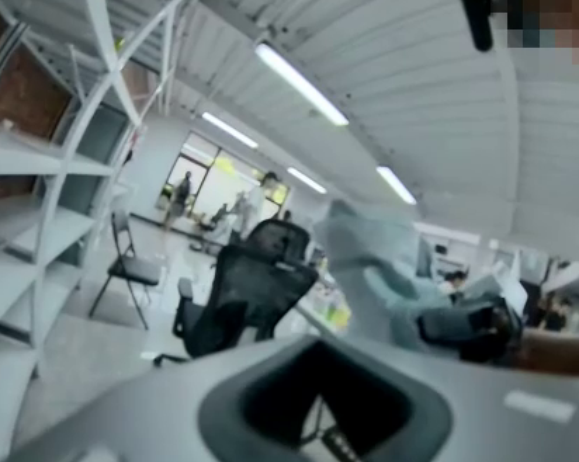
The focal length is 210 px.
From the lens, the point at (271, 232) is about 2.9 ft away.
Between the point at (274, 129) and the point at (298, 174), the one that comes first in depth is the point at (274, 129).
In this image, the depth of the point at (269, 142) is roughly 12.5 ft.
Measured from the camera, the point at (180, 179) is 14.7 ft away.
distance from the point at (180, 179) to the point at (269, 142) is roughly 7.3 ft
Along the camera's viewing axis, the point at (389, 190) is 13.0 ft out.
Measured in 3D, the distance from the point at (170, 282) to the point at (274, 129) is 10.0 ft.
